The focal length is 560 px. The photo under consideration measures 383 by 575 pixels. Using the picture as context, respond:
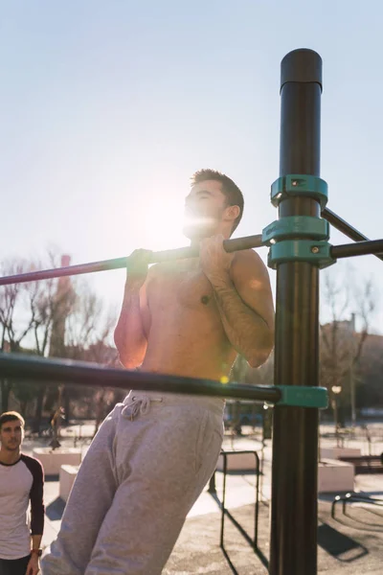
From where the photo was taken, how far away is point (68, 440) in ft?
70.9

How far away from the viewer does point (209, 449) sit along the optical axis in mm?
1490

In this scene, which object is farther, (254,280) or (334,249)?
(254,280)

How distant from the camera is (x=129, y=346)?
5.98ft

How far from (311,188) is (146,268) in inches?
21.0

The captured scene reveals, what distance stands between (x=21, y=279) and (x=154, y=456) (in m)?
0.68

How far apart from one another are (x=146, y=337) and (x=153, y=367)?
0.25 meters

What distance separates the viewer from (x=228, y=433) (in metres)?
26.8

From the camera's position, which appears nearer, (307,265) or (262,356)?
(307,265)

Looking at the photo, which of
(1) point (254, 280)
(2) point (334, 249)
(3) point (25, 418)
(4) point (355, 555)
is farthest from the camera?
(3) point (25, 418)

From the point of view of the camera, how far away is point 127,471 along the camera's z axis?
141cm

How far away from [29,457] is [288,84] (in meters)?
3.50

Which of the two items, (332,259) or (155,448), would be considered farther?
(155,448)

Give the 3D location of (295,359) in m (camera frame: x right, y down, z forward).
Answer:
(0.20, 0.14, 1.05)

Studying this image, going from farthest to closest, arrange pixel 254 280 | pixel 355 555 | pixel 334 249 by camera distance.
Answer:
1. pixel 355 555
2. pixel 254 280
3. pixel 334 249

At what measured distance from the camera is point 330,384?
1206 inches

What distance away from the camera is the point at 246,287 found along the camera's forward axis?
151cm

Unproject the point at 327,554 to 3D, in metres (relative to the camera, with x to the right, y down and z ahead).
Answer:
(1.48, 2.88, 6.02)

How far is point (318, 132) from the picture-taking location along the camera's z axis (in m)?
1.17

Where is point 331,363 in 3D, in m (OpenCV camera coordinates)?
(7.65, 4.15, 30.36)

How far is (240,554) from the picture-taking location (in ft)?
19.5

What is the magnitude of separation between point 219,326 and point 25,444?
20306 millimetres

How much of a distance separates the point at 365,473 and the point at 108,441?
13.9 metres
